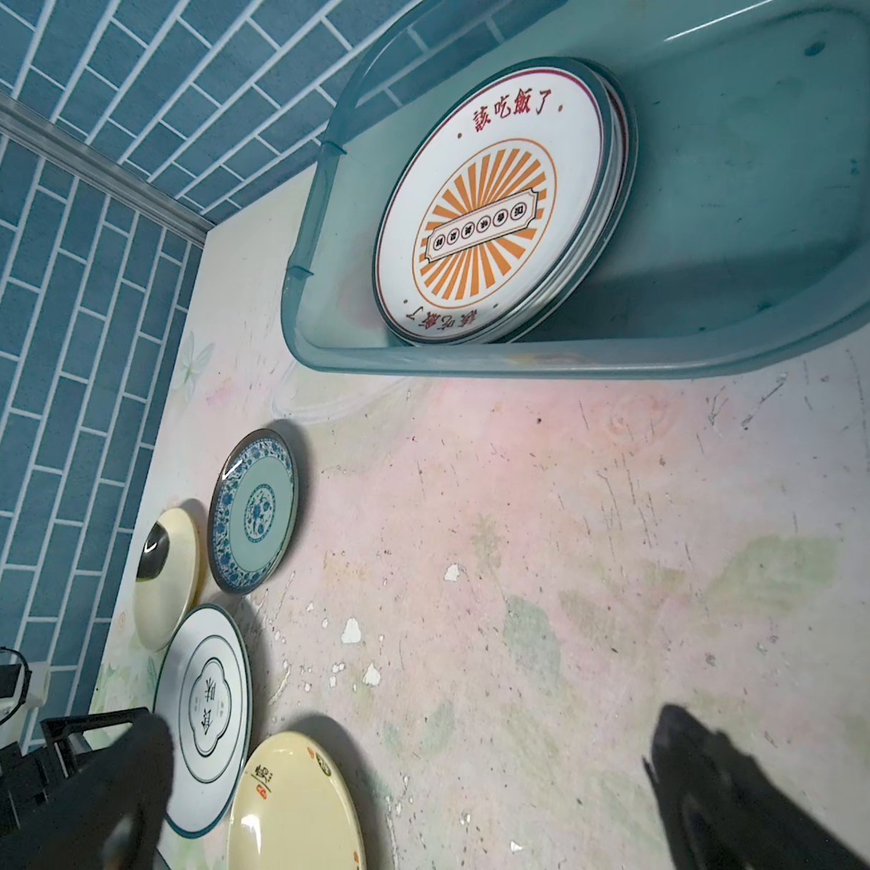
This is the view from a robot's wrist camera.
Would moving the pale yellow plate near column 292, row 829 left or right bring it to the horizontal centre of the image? Right.
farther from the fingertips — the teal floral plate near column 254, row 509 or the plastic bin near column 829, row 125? The teal floral plate.
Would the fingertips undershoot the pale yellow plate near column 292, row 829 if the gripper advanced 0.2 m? No.
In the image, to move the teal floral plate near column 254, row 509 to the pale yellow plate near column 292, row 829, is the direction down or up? Down.
